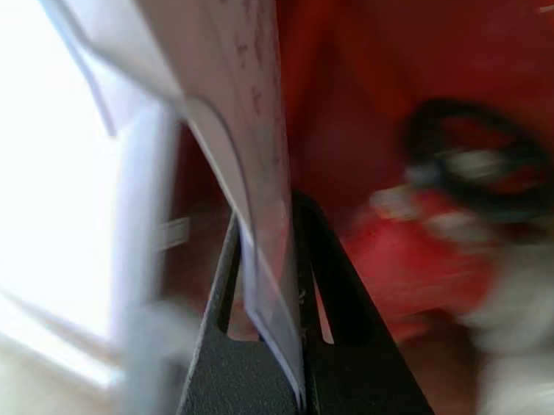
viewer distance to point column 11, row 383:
1272 millimetres
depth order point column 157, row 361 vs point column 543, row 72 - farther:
point column 157, row 361
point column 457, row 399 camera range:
503 millimetres
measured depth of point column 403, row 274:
390 millimetres
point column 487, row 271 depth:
372 millimetres
